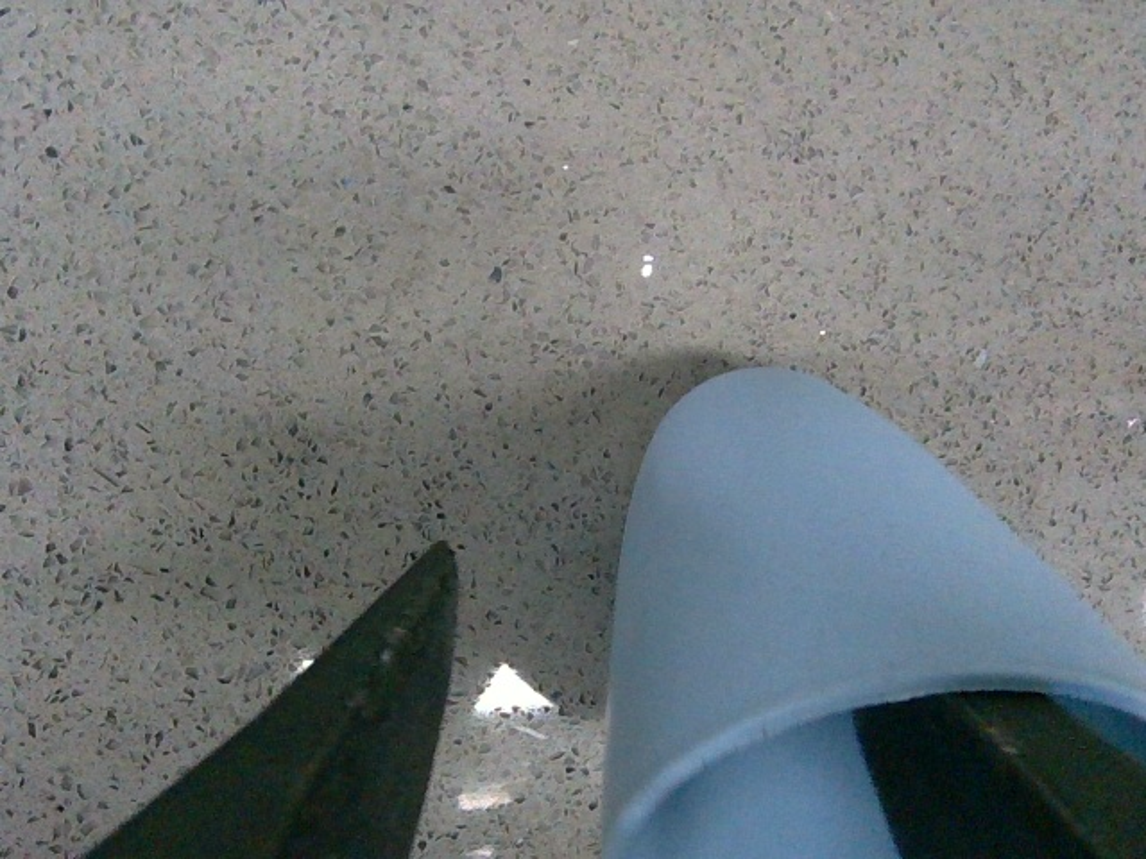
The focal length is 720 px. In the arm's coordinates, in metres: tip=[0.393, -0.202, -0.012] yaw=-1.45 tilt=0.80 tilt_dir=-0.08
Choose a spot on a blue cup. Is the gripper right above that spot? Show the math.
Blue cup: pixel (806, 573)
Where the gripper would land: (634, 591)
Error right in the picture ≈ 0.013 m
Error up in the picture ≈ 0.000 m
Picture right, in the arm's axes = (cos(yaw), sin(yaw)) = (cos(-1.45), sin(-1.45)) = (0.121, -0.993)
Picture up, in the arm's axes = (-sin(yaw), cos(yaw)) = (0.993, 0.121)
Move = error right × picture right + error up × picture up = 0.013 × (0.121, -0.993) + 0.000 × (0.993, 0.121) = (0.002, -0.013) m
Target = tip + move = (0.393, -0.202) + (0.002, -0.013) = (0.395, -0.215) m
Length of the move = √(0.002² + (-0.013)²) = 0.013 m
Lined up (within 0.02 m)? 0.013 < 0.02, so yes
